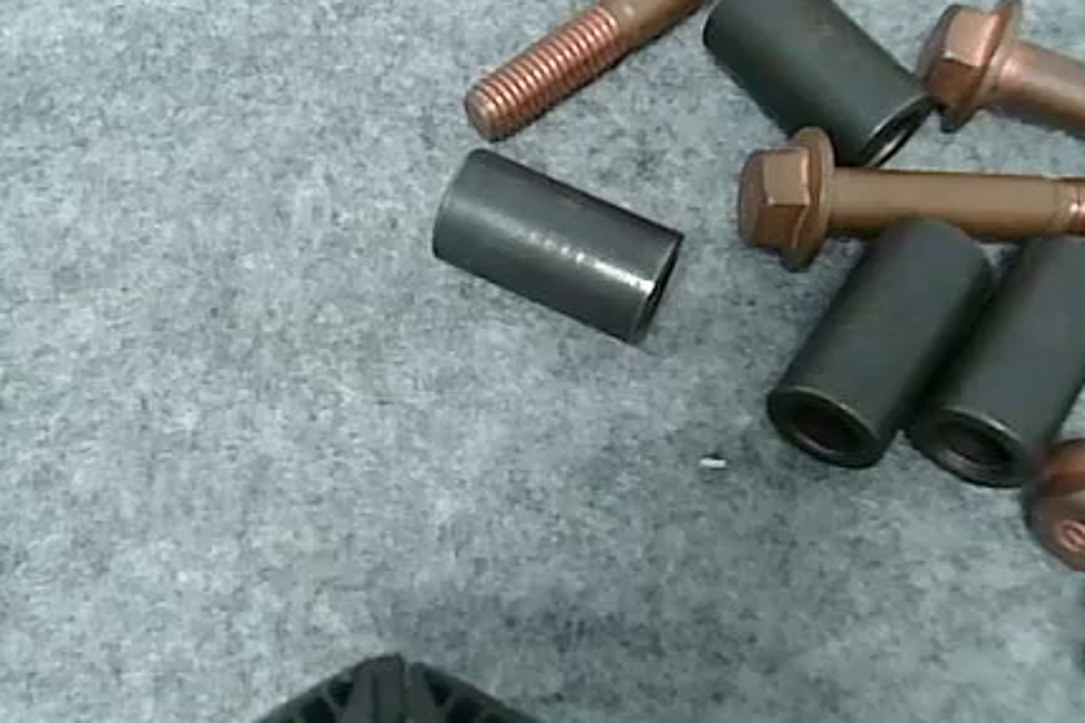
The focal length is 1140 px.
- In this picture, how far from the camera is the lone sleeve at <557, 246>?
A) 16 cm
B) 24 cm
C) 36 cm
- A
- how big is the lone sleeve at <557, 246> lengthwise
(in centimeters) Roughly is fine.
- 3 cm
